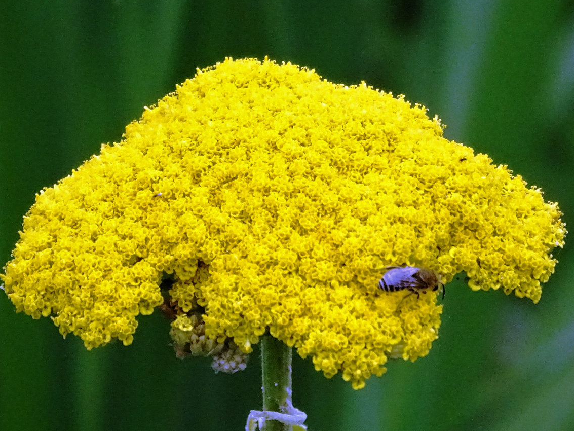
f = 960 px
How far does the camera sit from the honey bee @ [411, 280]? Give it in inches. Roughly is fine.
7in
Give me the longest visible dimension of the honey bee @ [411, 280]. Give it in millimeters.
11mm
